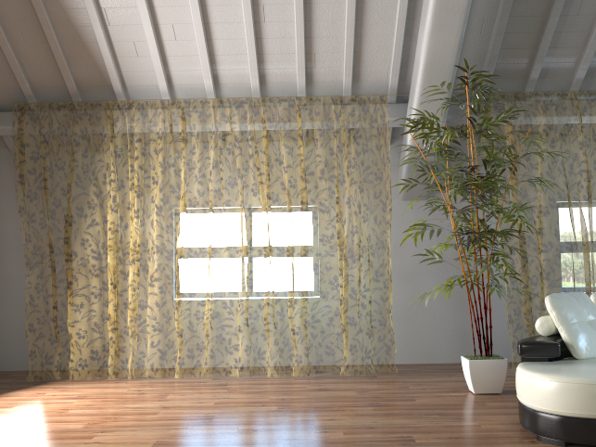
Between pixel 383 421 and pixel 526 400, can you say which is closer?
pixel 526 400

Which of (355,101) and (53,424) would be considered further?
(355,101)

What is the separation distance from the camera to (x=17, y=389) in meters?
7.05

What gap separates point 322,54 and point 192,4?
1.29 meters

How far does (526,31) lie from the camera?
707 centimetres

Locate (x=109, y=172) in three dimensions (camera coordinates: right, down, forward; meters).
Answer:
(-3.78, -1.04, 16.51)

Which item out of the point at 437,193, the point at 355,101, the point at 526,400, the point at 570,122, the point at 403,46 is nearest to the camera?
the point at 526,400

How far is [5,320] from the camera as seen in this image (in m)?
8.41

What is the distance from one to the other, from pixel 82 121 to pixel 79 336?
430cm

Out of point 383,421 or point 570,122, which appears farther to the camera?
point 570,122

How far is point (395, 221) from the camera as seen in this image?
27.5 feet

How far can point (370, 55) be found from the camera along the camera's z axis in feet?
24.0

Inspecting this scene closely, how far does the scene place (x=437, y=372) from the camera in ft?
25.0

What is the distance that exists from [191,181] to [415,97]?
30.7 ft

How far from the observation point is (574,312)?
17.0 feet

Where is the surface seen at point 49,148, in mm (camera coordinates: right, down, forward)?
(-5207, -1567, 17208)

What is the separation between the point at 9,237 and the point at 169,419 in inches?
151

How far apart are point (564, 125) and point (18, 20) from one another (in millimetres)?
8892

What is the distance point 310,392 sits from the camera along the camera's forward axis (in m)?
6.51

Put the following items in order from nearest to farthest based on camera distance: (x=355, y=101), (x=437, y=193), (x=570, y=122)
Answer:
(x=437, y=193) → (x=570, y=122) → (x=355, y=101)

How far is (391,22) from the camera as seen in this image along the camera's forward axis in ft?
22.8

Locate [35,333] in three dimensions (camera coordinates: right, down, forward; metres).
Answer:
(-5.29, 2.21, 16.70)

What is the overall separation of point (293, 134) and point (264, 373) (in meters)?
4.29
